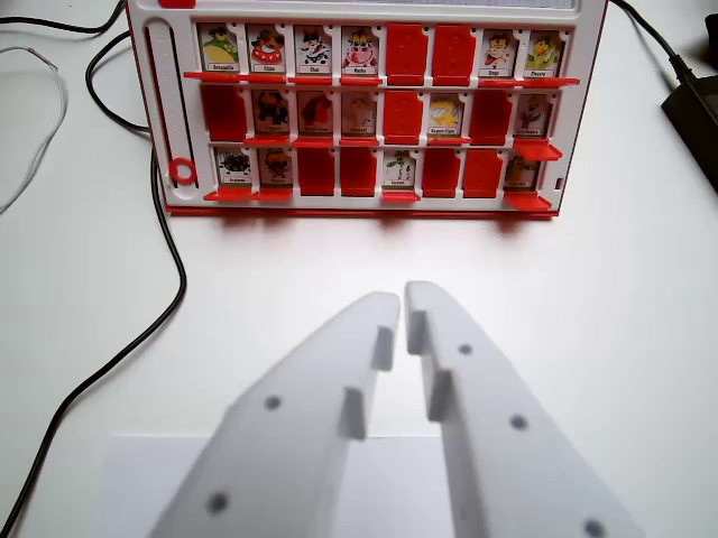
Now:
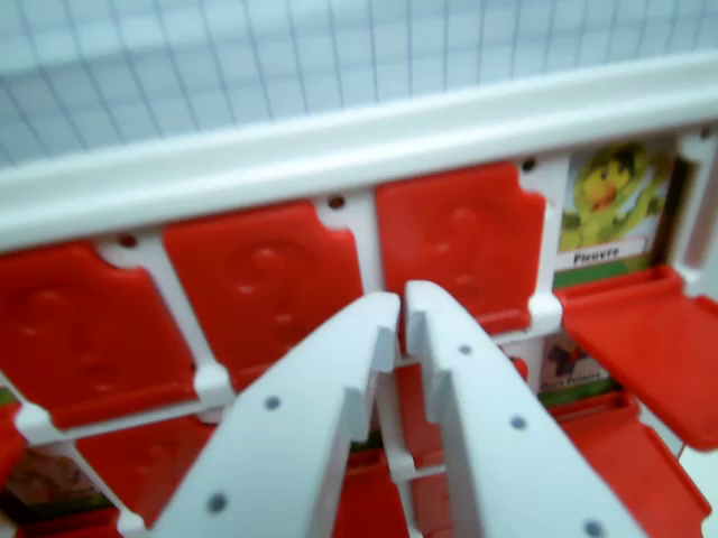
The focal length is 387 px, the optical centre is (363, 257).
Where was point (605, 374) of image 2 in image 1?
[538, 130]
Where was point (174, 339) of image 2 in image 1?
[426, 61]
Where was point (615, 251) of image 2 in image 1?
[543, 73]
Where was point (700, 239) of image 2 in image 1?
[566, 69]
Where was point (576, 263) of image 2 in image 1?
[531, 74]
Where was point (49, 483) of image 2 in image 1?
[355, 120]
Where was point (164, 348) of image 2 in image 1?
[422, 63]
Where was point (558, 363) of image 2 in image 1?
[523, 119]
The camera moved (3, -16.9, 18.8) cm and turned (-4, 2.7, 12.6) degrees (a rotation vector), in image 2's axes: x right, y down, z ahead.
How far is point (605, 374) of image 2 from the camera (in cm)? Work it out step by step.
In image 1: (538, 130)
Lens distortion: small
Without the rotation = (538, 130) rotated by (4, -2.7, -12.6) degrees = (486, 68)
Shift in y = 68 - 374 = -306 px
Pixels from centre = 68 - 257 = -189 px
Depth = (focal length * move down - pixels from centre * move ahead) / shift = (387 * (-16.9) - (-189) * 18.8) / (-306) = (-6540.3 - (-3553.2)) / (-306) = -2987.1 / (-306) = 9.8 cm
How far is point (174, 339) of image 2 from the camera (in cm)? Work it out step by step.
In image 1: (426, 61)
Lens distortion: small
Without the rotation = (426, 61) rotated by (4, -2.7, -12.6) degrees = (361, 19)
Shift in y = 19 - 339 = -320 px
Pixels from centre = 19 - 257 = -238 px
Depth = (focal length * move down - pixels from centre * move ahead) / shift = (387 * (-16.9) - (-238) * 18.8) / (-320) = (-6540.3 - (-4474.4)) / (-320) = -2065.9 / (-320) = 6.5 cm
